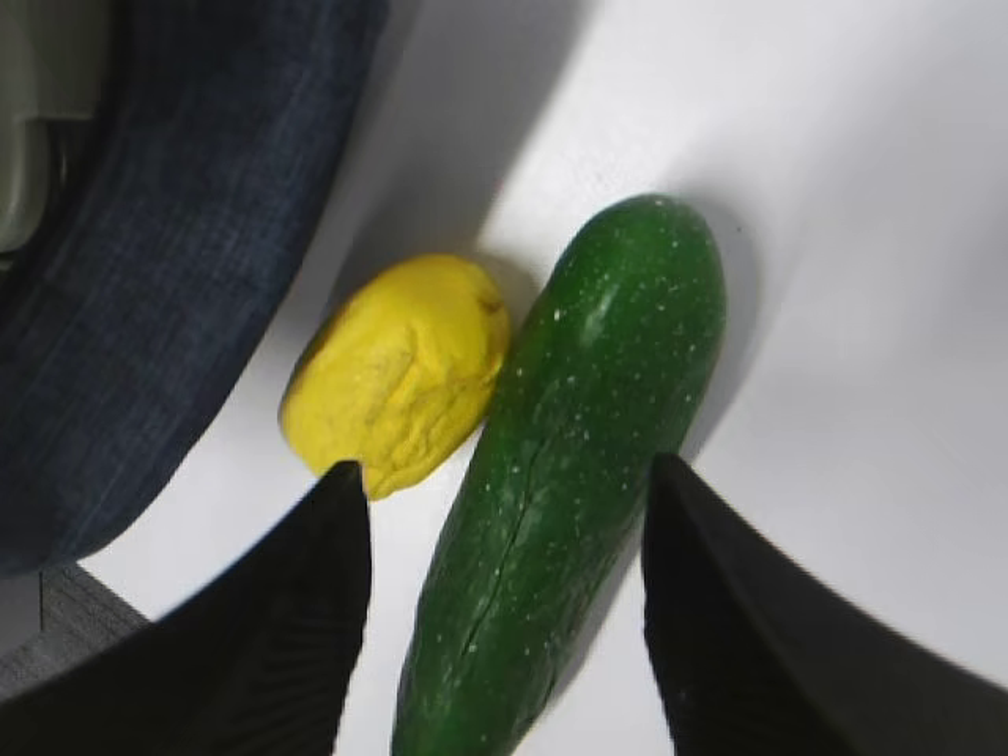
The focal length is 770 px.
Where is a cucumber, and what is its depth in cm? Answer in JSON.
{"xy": [583, 459], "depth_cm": 17.7}
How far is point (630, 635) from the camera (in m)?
0.23
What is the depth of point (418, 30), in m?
0.21
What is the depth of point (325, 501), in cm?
10.4
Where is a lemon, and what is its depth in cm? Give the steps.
Position in the image: (402, 369)
Edges: (316, 474), (489, 274)
Size in pixels = √((489 − 316)² + (474 − 274)²) = 264 px
True size ≈ 6.8 cm
Distance from the camera = focal length × true size ÷ size in pixels = 770 × 6.8 ÷ 264 = 19.8 cm
